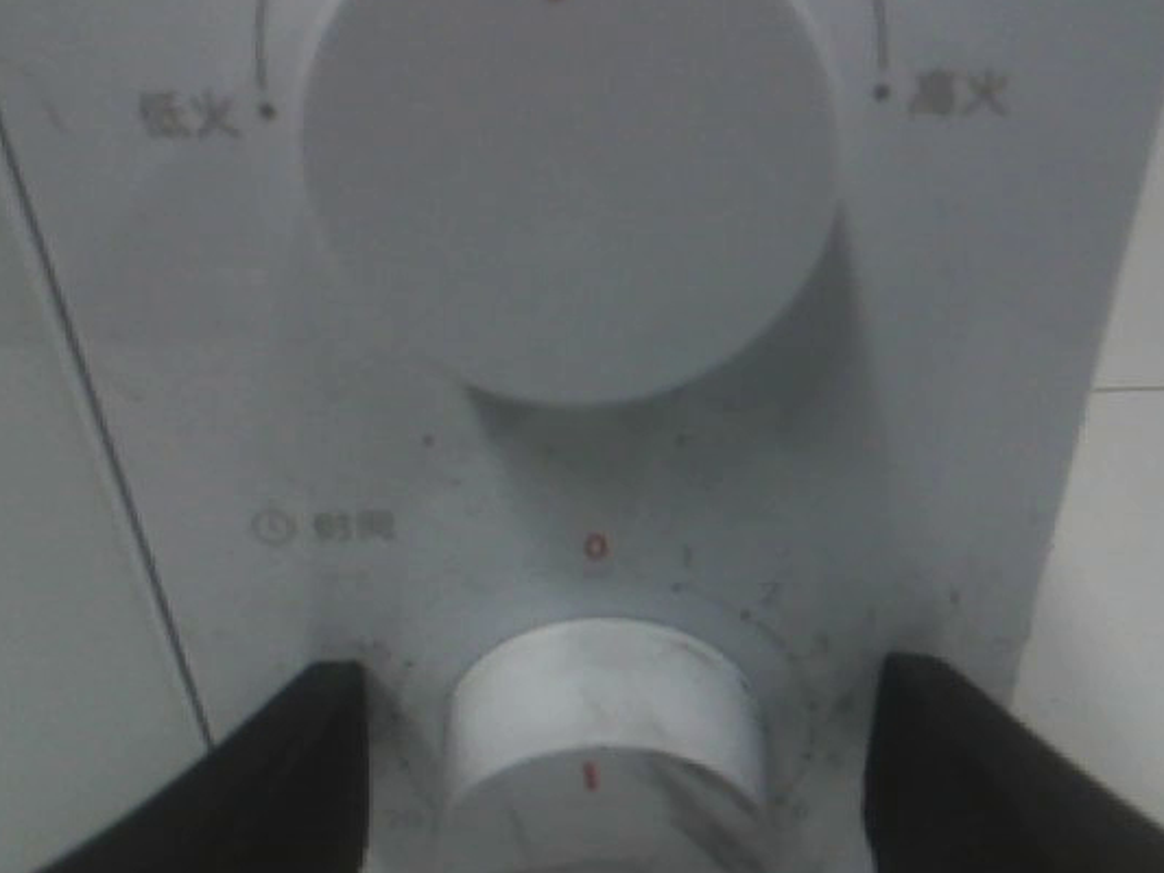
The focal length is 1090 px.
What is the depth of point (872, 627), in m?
0.12
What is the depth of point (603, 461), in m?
0.10
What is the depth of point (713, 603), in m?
0.12
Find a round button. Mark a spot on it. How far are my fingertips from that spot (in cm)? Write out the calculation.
Where the fingertips would meet: at (618, 736), depth ≈ 12.0 cm
Round button: at (571, 188), depth ≈ 7.2 cm
Forward = object depth − fingertip depth = 7.2 − 12.0 = -4.8 cm
Right of the fingertips ≈ -0.3 cm
Down from the fingertips ≈ -4.9 cm
Distance = √(forward² + right² + down²) = √((-4.8)² + (-0.3)² + (-4.9)²) = 6.9 cm
